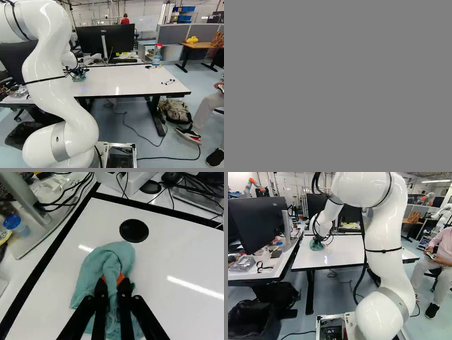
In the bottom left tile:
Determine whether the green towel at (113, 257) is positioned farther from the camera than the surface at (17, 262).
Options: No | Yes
No
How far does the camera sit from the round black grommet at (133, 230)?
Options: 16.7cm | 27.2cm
27.2cm
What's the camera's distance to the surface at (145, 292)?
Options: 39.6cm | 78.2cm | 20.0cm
20.0cm
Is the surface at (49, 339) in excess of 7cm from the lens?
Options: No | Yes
Yes
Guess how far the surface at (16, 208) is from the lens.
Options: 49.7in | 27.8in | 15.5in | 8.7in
15.5in
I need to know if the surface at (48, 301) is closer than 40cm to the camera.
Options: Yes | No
Yes
